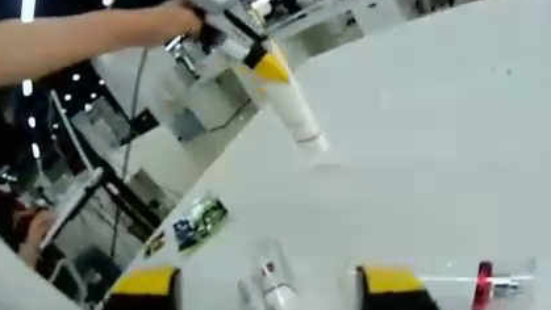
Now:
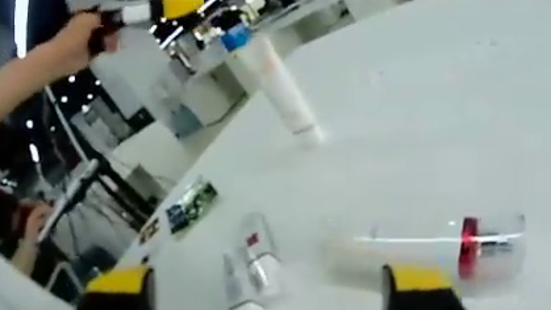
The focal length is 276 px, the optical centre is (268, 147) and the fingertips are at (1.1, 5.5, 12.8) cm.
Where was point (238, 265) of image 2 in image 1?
[255, 294]
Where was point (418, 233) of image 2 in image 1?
[432, 271]
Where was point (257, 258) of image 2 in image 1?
[274, 288]
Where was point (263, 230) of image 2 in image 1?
[278, 259]
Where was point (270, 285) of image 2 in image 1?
out of view
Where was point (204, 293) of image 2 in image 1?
out of view
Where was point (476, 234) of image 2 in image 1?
[490, 276]
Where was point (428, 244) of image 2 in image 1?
[443, 284]
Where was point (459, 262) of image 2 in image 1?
[473, 302]
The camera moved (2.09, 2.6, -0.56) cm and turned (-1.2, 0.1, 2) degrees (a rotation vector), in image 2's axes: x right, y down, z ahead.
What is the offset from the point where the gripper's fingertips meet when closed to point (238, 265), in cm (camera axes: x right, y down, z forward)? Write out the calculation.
In image 1: (255, 294)
Lens distortion: too large to triangulate
Depth ~ 26.6 cm
Right of the camera ~ -3.1 cm
Down from the camera ~ 12.3 cm
Offset = (right, down, depth) - fingertips = (-3.1, 12.3, 26.6) - (1.1, 5.5, 12.8) = (-4.2, 6.8, 13.8) cm
Is that point where the fingertips would close? no
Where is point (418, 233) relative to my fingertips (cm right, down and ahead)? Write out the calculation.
In image 1: (432, 271)
Lens distortion: too large to triangulate
Depth ~ 20.1 cm
Right of the camera ~ 12.8 cm
Down from the camera ~ 7.3 cm
Offset = (right, down, depth) - fingertips = (12.8, 7.3, 20.1) - (1.1, 5.5, 12.8) = (11.7, 1.8, 7.3) cm
Is that point where the fingertips would close? no
